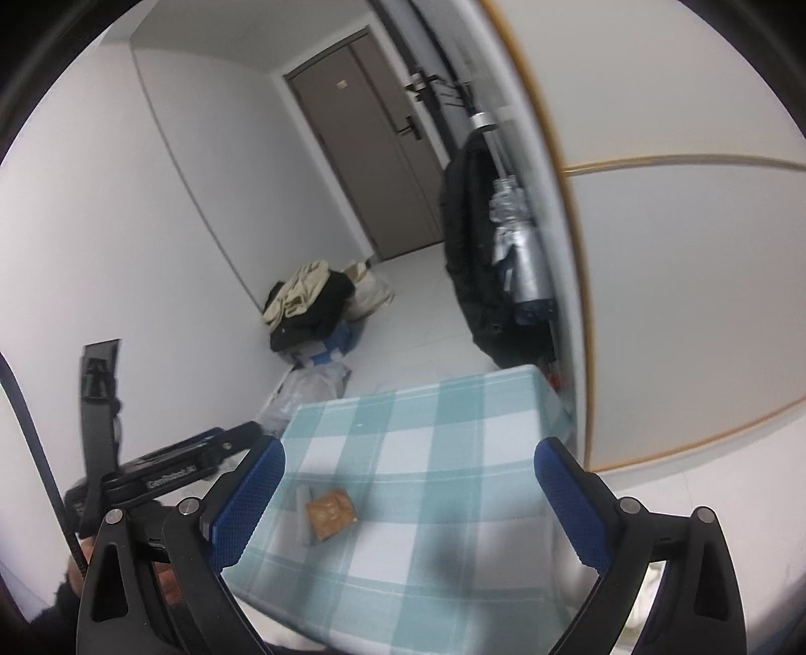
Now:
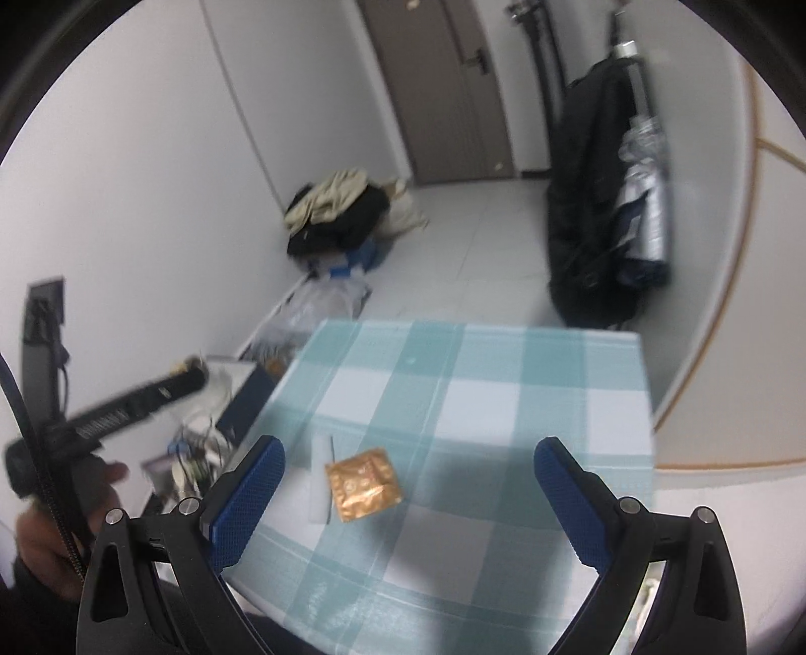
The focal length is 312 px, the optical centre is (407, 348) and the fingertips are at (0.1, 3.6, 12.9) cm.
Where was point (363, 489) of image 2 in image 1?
[331, 516]
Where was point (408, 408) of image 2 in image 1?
[358, 458]
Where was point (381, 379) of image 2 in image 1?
[340, 441]
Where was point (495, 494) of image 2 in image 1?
[417, 504]
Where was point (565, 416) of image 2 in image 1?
[468, 443]
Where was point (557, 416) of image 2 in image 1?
[461, 444]
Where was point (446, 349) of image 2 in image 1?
[383, 411]
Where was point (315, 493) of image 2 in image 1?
[299, 524]
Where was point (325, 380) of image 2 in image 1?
[303, 449]
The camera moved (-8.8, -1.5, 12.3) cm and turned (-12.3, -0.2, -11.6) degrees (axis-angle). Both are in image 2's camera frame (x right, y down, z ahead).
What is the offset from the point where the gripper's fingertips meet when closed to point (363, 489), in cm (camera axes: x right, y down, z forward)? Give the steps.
Same point in image 1: (331, 516)
Lens distortion: too large to triangulate
Depth by eye ≈ 25.4 cm
Right of the camera ≈ -3.9 cm
Down from the camera ≈ 12.4 cm
From the fingertips = (right, down, depth) − fingertips = (-3.9, 12.4, 25.4) − (0.1, 3.6, 12.9) = (-4.0, 8.8, 12.5) cm
Would the fingertips close on that exact spot? no
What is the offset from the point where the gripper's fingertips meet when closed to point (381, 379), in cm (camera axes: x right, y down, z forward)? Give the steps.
Same point in image 1: (340, 441)
Lens distortion: too large to triangulate
Depth by eye ≈ 34.9 cm
Right of the camera = (x − centre x) × depth ÷ focal length = (381 − 407) × 34.9 ÷ 312 = -2.9 cm
Down from the camera = (y − centre y) × depth ÷ focal length = (379 − 348) × 34.9 ÷ 312 = 3.5 cm
From the fingertips = (right, down, depth) − fingertips = (-2.9, 3.5, 34.9) − (0.1, 3.6, 12.9) = (-3.0, -0.1, 22.0) cm
Would the fingertips close on that exact spot? no
